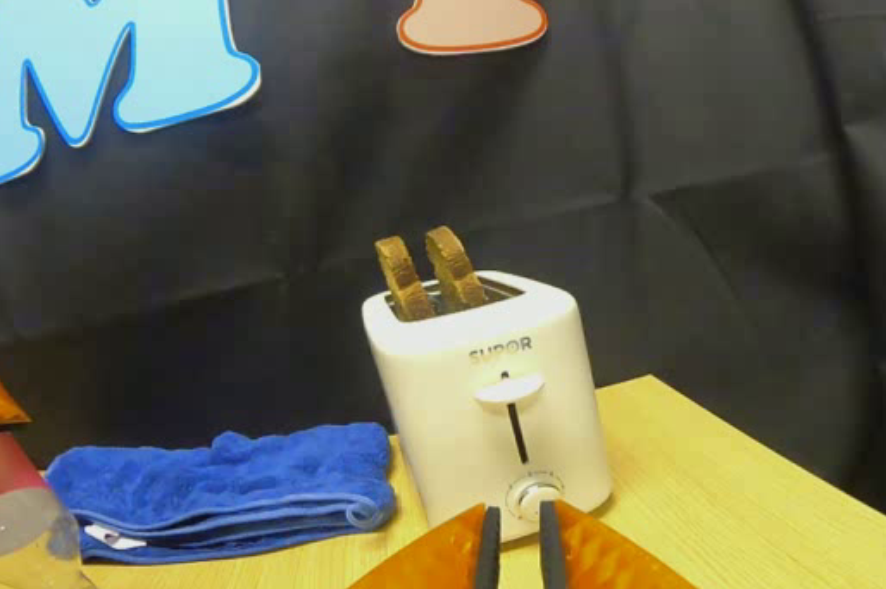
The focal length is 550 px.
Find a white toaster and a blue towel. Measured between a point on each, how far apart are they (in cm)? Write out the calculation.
White toaster: pixel (483, 367), depth ~ 26.4 cm
Blue towel: pixel (245, 496), depth ~ 31.7 cm
Offset in the image plane ~ 20.7 cm
Depth offset = 31.7 - 26.4 = 5.3 cm
Distance = sqrt(offset in the image plane**2 + depth offset**2) = sqrt(20.7**2 + 5.3**2) = 21.4 cm
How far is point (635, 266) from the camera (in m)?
0.52
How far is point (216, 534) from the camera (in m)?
0.29
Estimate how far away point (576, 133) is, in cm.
50.2
